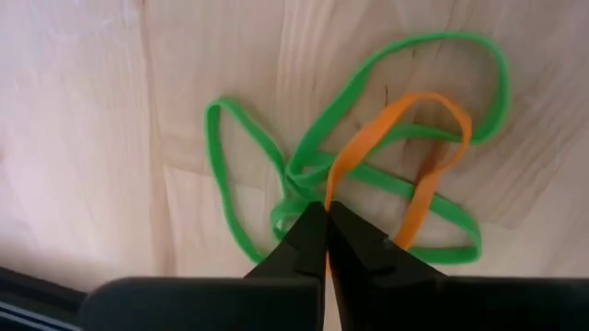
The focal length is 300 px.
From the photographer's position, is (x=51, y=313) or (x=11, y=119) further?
(x=51, y=313)

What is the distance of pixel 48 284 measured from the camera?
19.3 cm

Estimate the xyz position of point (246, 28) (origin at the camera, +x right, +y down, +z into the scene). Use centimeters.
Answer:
(-1.6, -4.3, 9.1)

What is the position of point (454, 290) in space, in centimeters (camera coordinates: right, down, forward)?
(1.8, 1.4, 3.4)

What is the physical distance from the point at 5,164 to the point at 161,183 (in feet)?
0.284

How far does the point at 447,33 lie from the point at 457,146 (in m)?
0.034

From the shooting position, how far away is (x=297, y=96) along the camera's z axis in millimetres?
98

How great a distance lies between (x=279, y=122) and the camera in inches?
4.09

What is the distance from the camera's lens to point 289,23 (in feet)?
0.288

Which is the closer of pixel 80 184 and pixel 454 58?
pixel 454 58

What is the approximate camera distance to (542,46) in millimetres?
77

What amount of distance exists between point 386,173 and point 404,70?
0.034 m

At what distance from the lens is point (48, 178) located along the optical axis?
144 mm

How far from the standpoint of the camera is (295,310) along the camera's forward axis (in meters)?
0.035

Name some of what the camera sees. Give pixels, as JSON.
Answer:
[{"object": "orange band", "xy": [433, 153]}, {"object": "green band", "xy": [248, 156]}]

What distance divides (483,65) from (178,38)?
0.306 feet

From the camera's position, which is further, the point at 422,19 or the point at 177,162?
the point at 177,162

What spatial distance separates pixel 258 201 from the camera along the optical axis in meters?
0.122
